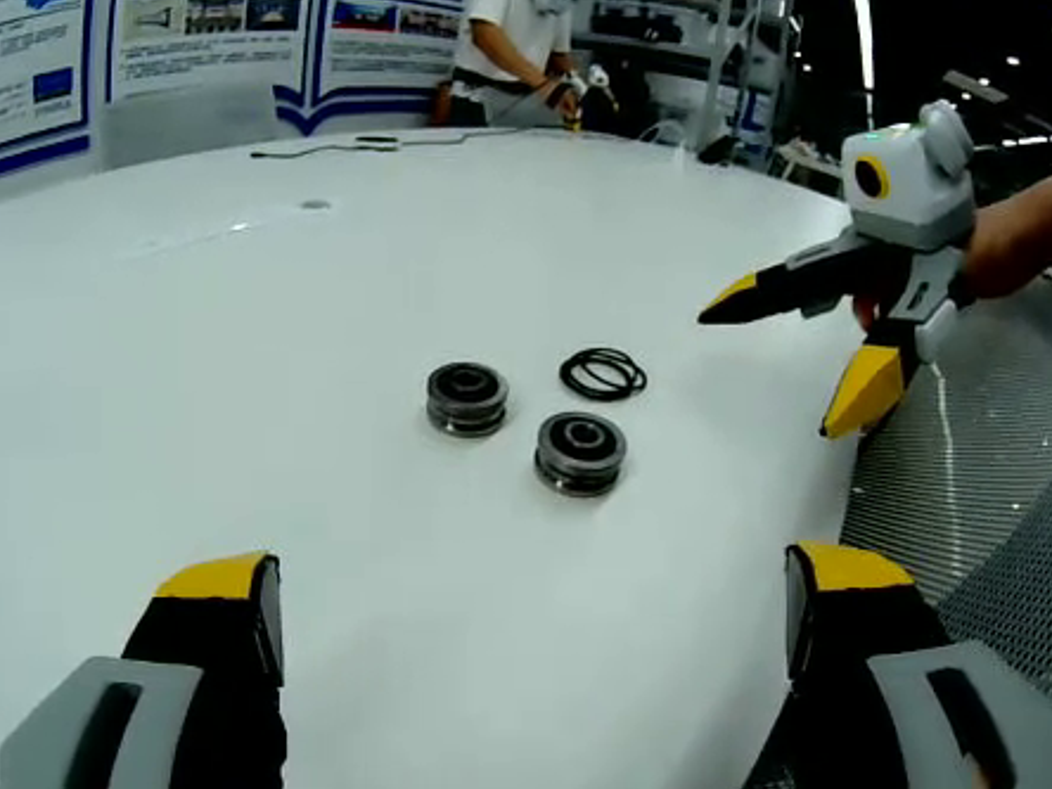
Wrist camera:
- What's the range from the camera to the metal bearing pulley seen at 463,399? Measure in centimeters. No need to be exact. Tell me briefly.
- Approximately 24cm.
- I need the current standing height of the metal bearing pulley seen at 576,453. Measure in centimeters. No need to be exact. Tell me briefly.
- It stands 2cm high.
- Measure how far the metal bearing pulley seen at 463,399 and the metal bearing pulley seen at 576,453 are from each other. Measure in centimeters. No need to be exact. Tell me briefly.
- 6cm or so.
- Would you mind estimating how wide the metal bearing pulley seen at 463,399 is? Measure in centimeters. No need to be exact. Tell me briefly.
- Around 4cm across.
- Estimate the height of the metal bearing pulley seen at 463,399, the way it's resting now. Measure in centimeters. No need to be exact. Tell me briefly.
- It's 2cm tall.
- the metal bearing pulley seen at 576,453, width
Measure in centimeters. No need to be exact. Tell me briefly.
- That'd be about 4cm.
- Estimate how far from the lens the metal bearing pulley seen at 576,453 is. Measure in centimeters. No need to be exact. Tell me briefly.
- It's 22cm away.
